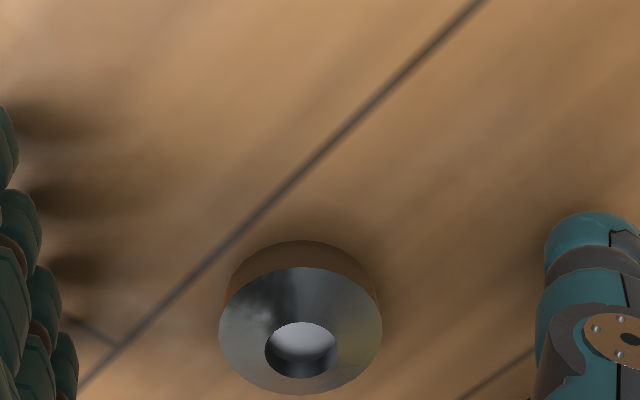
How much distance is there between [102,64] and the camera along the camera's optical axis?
0.525ft

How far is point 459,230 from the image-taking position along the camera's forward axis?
192 millimetres

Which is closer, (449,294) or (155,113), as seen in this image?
(155,113)

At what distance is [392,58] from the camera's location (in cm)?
16.3

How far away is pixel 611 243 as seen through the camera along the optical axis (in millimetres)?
153

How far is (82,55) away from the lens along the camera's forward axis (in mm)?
159

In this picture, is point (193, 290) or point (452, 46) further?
point (193, 290)

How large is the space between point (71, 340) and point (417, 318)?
133 millimetres

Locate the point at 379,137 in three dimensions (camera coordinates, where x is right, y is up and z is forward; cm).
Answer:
(2.0, 2.1, 17.5)

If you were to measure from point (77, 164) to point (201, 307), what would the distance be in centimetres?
7.1

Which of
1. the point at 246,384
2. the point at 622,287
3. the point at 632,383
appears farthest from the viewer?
the point at 246,384

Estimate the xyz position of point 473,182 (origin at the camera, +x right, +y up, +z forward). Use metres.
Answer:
(0.055, 0.006, 0.184)

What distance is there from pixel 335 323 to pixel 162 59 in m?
0.10

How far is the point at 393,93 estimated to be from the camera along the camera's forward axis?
0.17 meters

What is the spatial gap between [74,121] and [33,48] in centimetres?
2.4

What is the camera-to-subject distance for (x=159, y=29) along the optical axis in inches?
6.15

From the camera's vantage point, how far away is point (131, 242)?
0.618 ft

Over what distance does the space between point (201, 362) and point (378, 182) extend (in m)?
0.11

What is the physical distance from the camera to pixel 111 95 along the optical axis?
6.47 inches

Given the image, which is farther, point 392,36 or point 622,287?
point 392,36

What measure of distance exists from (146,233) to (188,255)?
0.02 metres

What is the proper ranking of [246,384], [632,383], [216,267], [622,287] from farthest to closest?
[246,384] > [216,267] > [622,287] > [632,383]

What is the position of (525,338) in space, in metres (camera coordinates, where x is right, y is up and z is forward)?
(0.087, -0.058, 0.217)
